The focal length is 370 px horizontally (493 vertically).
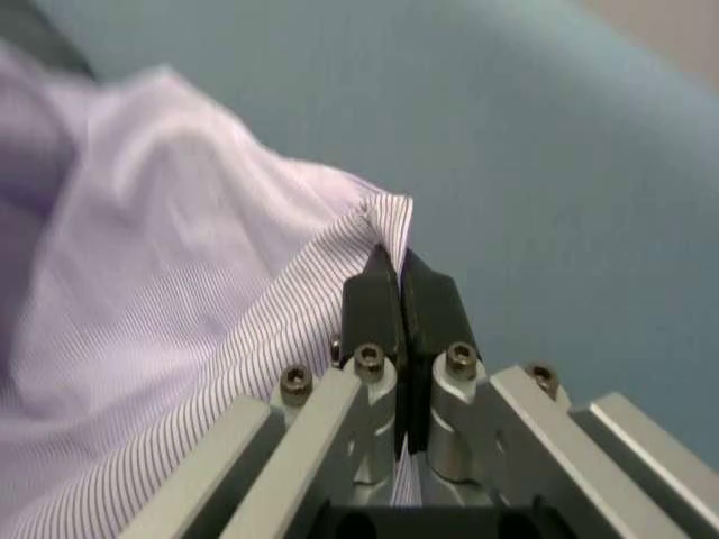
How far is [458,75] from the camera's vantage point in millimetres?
390

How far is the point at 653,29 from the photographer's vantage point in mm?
366

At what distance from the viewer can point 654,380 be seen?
352 millimetres

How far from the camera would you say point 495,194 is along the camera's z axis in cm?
39.5

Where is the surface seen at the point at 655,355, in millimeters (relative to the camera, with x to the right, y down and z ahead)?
(288, 61, 347)

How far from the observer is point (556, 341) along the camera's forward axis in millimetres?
391

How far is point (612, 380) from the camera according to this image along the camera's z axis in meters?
0.37

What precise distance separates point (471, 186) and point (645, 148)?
0.16m

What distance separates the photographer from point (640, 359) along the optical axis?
13.96 inches

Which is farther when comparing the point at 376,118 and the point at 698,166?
the point at 376,118

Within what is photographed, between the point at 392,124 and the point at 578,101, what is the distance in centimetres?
19.2

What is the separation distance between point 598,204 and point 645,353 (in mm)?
118

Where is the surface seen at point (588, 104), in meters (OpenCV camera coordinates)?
(0.224, -0.119, 0.349)

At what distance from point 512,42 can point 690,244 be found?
21.3 cm

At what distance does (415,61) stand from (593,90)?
0.18 metres

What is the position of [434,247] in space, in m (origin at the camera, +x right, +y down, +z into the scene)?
(0.095, -0.021, 0.444)

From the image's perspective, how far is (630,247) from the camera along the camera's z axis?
342mm

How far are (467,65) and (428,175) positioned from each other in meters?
0.10

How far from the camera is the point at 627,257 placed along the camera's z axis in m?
0.34
